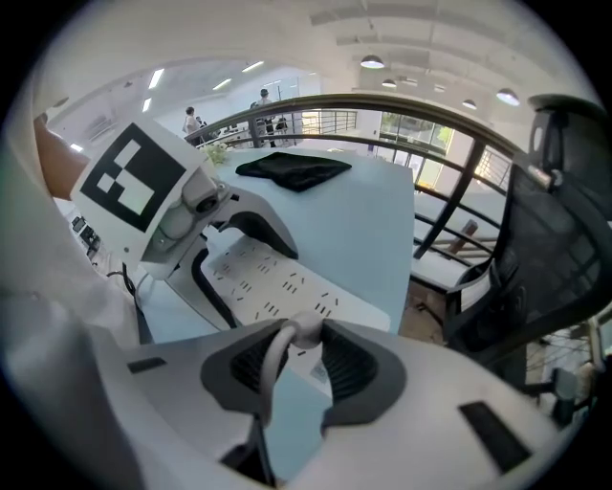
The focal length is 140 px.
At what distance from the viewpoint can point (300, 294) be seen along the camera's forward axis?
14.6 centimetres

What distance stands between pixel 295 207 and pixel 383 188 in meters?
0.243

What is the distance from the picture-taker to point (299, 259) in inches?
8.28

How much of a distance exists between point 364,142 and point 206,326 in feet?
3.138

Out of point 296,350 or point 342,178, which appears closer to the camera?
point 296,350

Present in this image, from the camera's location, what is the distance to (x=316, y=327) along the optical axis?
0.337ft

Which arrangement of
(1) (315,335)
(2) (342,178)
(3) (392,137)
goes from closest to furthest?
(1) (315,335) → (2) (342,178) → (3) (392,137)

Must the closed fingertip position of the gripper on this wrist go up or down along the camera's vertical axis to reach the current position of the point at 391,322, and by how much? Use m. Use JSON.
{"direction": "down", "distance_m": 0.035}

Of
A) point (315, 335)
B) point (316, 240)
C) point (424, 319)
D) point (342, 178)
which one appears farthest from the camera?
point (424, 319)

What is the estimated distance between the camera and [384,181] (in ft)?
1.199

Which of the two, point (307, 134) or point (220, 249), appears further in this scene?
point (307, 134)

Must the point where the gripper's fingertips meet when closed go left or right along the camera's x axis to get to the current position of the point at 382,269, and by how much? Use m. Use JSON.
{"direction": "right", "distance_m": 0.114}

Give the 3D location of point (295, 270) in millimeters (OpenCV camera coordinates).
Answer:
(-15, 27, 166)

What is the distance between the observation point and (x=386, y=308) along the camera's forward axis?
15.5 cm

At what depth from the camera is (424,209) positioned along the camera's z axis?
80.6 cm

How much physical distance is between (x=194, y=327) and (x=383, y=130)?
24.434 feet

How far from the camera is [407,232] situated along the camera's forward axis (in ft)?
0.772

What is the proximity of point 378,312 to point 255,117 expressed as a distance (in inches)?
50.33

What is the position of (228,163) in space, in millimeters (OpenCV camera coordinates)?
(-393, -415, 599)

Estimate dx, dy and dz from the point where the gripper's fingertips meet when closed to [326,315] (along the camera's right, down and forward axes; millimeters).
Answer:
(25, 12, 23)

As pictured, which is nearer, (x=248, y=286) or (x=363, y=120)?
(x=248, y=286)

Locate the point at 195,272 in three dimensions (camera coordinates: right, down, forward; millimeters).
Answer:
(-101, 22, 110)

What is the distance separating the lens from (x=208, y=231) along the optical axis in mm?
271

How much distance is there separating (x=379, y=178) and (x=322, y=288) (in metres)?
0.387

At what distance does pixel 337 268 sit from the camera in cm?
19.7

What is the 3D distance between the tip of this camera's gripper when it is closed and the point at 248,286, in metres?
0.078

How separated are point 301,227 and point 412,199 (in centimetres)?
29.0
